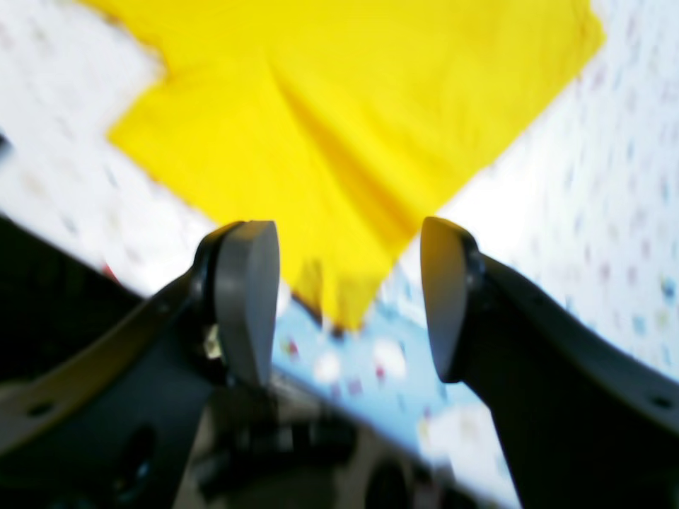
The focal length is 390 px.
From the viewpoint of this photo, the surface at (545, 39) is 29 cm away.
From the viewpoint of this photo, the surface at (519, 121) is 29 cm away.
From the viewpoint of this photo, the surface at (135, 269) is 24 cm away.
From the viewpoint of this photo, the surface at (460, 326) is 9 cm away.
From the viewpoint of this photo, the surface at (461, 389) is 27 cm away.
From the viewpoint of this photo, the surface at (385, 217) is 27 cm away.
